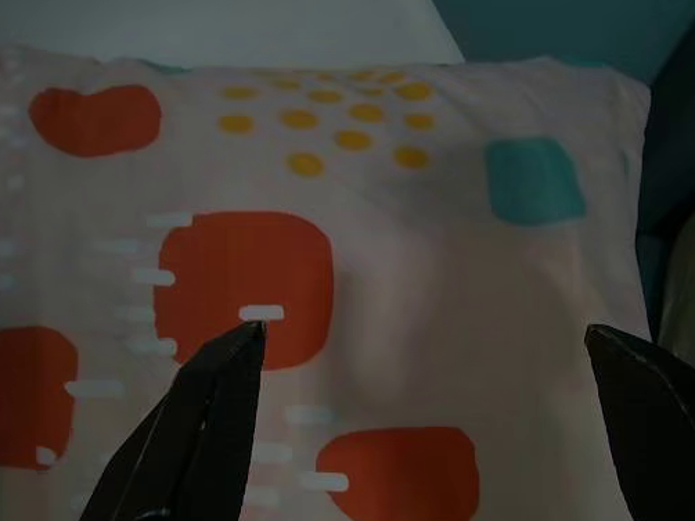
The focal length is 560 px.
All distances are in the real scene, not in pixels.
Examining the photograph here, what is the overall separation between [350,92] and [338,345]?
0.135 meters

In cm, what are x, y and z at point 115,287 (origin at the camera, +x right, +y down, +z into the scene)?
(-9.0, 1.1, 22.4)

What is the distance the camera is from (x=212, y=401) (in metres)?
0.084

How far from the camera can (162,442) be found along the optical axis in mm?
76

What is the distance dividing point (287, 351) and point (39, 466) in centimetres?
9.4

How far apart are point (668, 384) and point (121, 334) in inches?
7.46

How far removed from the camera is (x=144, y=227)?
23.5 cm

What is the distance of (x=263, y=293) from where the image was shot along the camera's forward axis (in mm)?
225

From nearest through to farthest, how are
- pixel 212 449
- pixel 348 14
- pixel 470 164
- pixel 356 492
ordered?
pixel 212 449 < pixel 356 492 < pixel 470 164 < pixel 348 14

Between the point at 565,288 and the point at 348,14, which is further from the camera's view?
the point at 348,14

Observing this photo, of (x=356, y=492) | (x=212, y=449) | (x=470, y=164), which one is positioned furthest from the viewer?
(x=470, y=164)

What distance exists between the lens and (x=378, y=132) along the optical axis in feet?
0.864

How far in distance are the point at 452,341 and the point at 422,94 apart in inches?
5.27

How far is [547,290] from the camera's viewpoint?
0.229m

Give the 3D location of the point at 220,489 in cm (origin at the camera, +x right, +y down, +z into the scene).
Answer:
(-1.9, 3.4, 8.3)

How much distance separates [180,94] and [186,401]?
0.743ft

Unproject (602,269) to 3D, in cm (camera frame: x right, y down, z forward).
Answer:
(11.1, 0.4, 23.8)

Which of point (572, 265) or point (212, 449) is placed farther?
point (572, 265)

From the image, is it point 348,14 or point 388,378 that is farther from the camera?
point 348,14

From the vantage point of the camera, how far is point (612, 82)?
32.4 centimetres

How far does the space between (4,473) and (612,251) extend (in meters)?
0.254

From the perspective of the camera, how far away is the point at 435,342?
217mm

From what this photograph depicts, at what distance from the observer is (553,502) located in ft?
0.653
